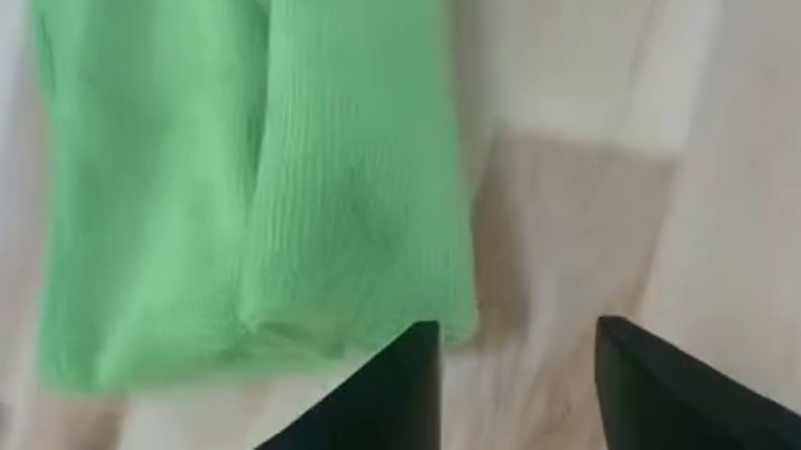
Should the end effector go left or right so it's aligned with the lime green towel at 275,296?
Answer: Left
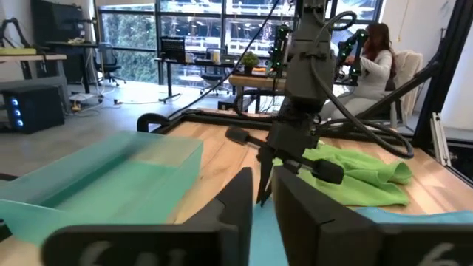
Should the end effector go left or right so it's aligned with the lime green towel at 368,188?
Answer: Right
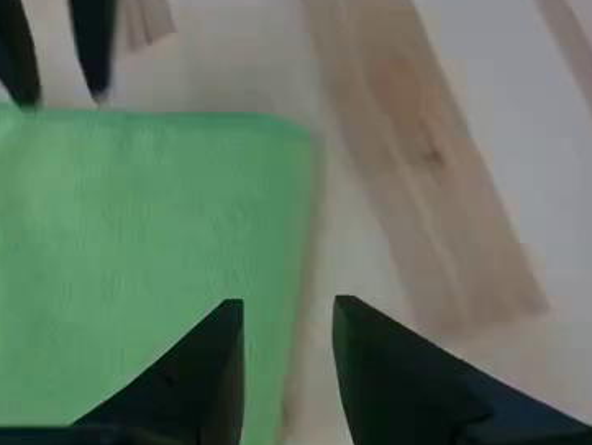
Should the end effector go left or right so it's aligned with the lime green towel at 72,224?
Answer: Left
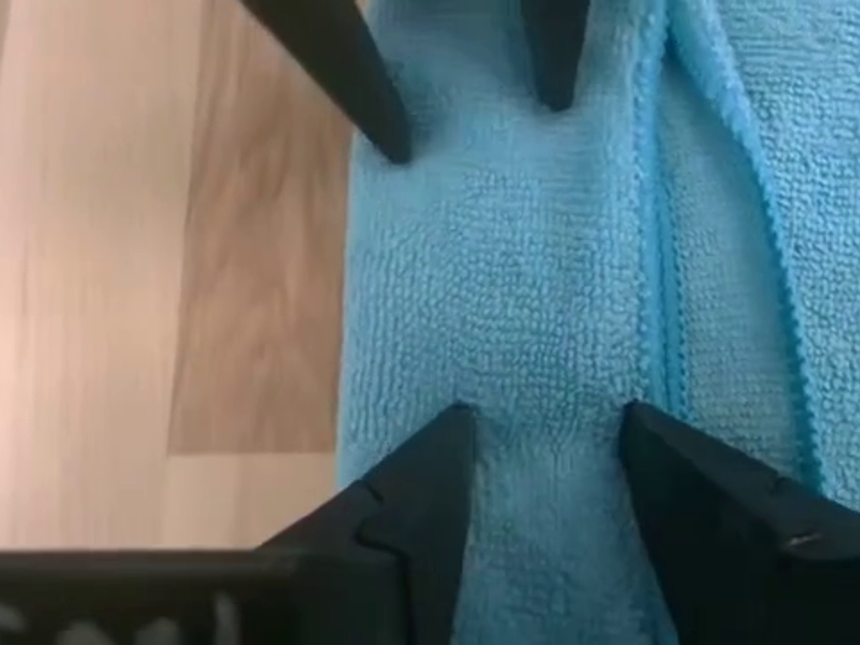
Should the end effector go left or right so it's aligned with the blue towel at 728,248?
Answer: Right
